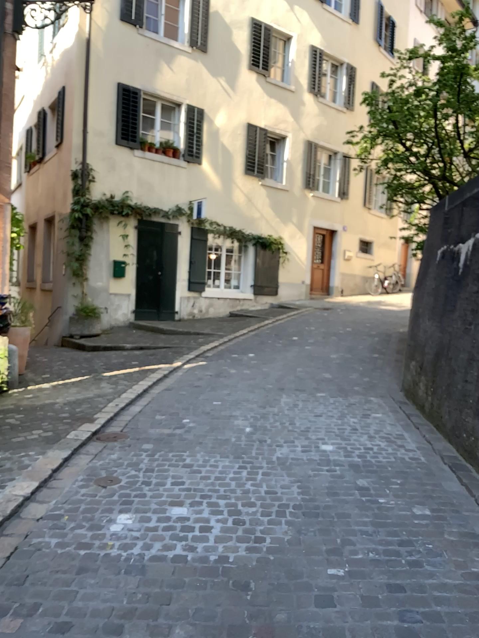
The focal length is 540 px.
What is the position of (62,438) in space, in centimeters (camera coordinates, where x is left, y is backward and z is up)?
(140, -422, -96)

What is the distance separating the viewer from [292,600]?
2250 millimetres

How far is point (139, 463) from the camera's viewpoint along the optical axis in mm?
3777

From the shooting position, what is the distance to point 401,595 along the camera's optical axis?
2295 mm

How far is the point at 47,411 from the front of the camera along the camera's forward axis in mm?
4902

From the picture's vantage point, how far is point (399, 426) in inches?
187

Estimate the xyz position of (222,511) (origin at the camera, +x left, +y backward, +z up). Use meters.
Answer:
(0.11, -3.05, -1.11)

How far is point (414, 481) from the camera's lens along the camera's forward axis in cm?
354

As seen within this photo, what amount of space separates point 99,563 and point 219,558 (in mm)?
561

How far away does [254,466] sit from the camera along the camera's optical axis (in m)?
3.77

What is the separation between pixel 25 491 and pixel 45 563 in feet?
2.54

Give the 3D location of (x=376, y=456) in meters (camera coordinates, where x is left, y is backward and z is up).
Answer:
(-1.02, -4.00, -1.04)

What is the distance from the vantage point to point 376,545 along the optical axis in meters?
2.69

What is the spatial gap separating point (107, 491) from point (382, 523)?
164cm

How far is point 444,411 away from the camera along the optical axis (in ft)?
15.1

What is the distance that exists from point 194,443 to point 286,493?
45.1 inches
